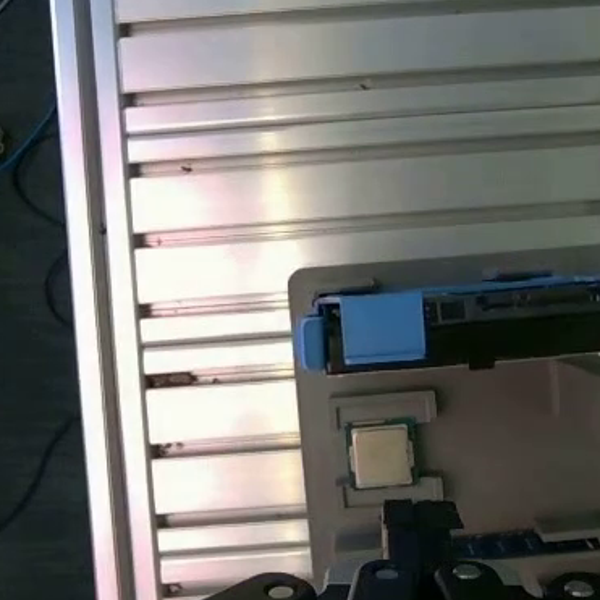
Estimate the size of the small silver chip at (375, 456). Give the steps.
True size ~ 3.4 cm
Edge pixels: (350, 456), (413, 456)
Size in the image = 413 - 350 = 63 px
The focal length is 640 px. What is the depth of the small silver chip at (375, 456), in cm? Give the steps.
Depth = focal length * true size / size in the image = 640 * 3.4 / 63 = 34.5 cm
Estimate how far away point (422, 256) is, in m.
0.361
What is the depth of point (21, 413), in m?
1.198
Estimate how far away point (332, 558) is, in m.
0.354
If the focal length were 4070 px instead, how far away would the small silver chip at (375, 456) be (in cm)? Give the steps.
Depth = focal length * true size / size in the image = 4070 * 3.4 / 63 = 219.7 cm
